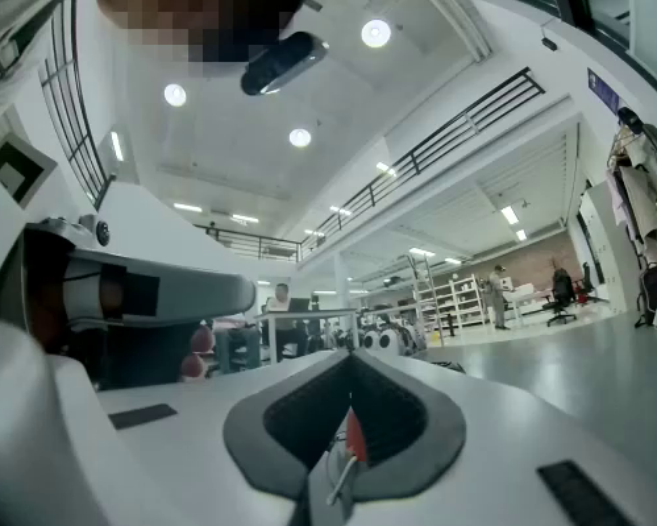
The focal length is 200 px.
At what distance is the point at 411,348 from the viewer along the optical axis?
2473mm

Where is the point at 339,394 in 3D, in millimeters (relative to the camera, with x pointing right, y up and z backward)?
(4, -69, -95)

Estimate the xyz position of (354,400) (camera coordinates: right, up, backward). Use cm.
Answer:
(1.3, -7.8, -10.0)

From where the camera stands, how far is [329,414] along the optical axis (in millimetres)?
90

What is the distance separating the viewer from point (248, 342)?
220.0cm

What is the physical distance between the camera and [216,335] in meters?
2.13

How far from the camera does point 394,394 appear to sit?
72 millimetres

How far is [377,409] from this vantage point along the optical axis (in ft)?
0.27

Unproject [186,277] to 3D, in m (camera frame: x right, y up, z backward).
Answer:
(-0.065, -0.007, -0.082)

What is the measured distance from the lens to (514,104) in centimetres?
128.6

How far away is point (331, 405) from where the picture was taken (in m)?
0.09

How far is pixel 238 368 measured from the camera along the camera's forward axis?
7.099 ft
